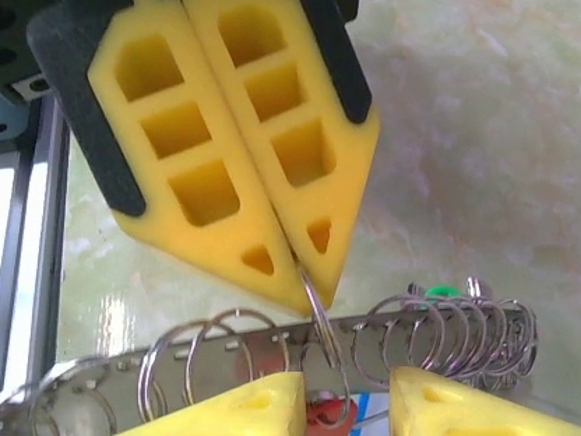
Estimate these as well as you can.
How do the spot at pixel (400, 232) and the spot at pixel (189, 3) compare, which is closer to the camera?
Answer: spot at pixel (189, 3)
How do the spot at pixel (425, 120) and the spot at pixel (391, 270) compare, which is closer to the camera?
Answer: spot at pixel (391, 270)
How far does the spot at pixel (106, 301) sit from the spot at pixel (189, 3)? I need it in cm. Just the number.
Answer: 20.6
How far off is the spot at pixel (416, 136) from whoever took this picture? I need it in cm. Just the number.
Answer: 30.8
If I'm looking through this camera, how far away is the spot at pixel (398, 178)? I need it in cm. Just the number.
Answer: 29.5
